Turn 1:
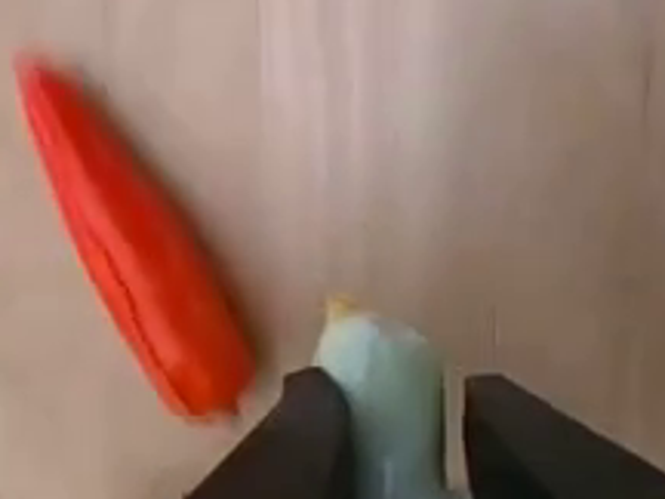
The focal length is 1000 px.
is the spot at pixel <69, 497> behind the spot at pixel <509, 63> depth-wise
yes
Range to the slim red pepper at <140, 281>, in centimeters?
13.3
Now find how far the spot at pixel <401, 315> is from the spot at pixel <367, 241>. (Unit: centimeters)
1.1
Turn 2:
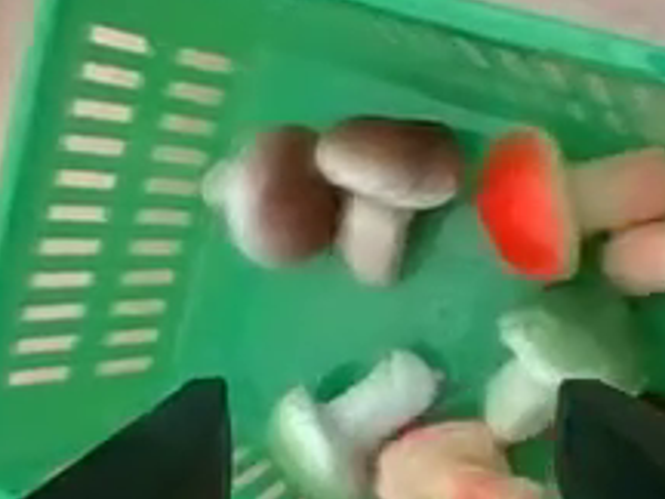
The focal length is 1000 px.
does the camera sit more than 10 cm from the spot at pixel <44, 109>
yes
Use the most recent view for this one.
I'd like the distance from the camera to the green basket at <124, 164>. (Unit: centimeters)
20.4
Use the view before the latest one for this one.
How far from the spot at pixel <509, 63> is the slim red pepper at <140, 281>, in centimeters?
5.6
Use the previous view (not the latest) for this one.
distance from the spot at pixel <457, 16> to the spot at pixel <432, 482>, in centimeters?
6.3
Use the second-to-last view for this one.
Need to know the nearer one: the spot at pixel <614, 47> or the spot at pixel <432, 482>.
spot at pixel <432, 482>
